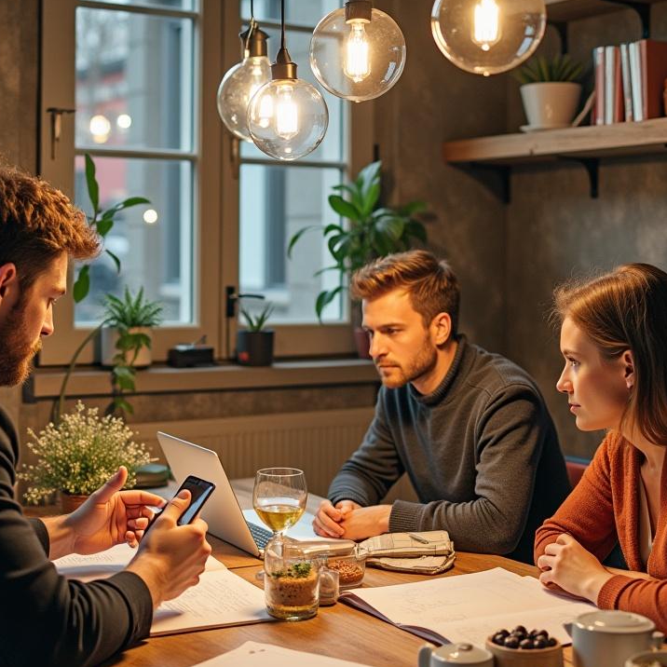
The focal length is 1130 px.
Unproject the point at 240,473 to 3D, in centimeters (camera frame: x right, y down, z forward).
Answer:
(-32, 48, 388)

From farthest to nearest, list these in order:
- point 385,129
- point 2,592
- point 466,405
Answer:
point 385,129 → point 466,405 → point 2,592

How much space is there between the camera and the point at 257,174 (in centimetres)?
421

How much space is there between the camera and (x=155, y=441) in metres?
3.76

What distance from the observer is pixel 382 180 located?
4373 mm

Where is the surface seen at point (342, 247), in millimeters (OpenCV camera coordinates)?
(32, -312, 4078)

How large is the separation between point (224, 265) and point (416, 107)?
1002 millimetres

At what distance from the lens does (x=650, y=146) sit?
150 inches

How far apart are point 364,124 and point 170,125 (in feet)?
2.52

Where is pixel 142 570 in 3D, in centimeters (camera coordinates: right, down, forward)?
(-28, 35, 165)

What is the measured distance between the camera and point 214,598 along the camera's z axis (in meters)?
1.84

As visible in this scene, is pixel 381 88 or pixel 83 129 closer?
pixel 381 88

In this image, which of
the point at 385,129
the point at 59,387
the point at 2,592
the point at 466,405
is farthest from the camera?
the point at 385,129

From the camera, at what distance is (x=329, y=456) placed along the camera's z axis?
13.6ft

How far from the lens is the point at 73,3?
367cm

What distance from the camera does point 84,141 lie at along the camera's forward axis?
12.4ft

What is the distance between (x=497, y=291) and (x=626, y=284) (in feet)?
8.83

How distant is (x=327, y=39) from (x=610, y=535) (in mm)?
1038

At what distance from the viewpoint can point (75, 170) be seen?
12.3 ft

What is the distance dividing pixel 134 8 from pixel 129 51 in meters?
0.15

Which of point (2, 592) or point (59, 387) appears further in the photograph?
point (59, 387)

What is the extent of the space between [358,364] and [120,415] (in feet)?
3.11
